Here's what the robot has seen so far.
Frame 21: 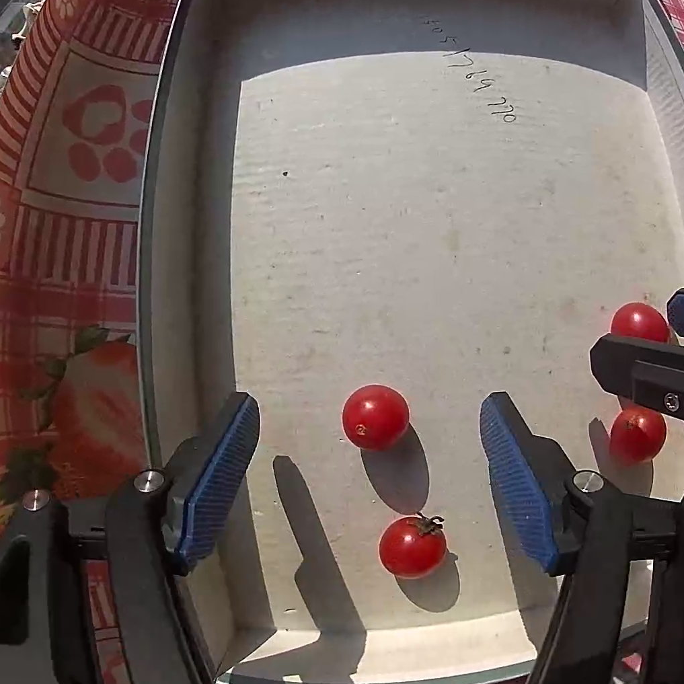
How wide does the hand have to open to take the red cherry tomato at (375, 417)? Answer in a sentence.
Side to side, the width of the red cherry tomato at (375, 417) is about 2.0cm.
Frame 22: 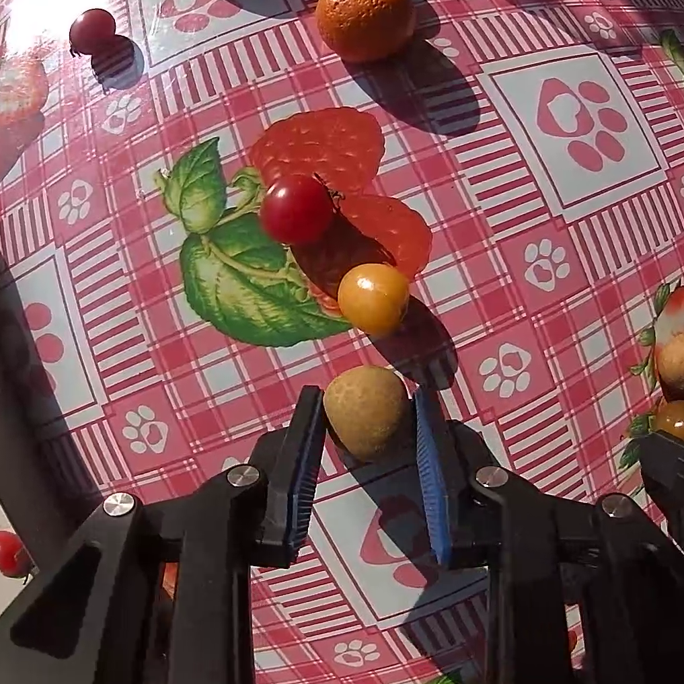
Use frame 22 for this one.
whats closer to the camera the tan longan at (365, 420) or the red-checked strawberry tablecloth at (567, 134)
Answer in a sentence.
Looking at the tan longan at (365, 420) and the red-checked strawberry tablecloth at (567, 134), what sits nearer the lens is the tan longan.
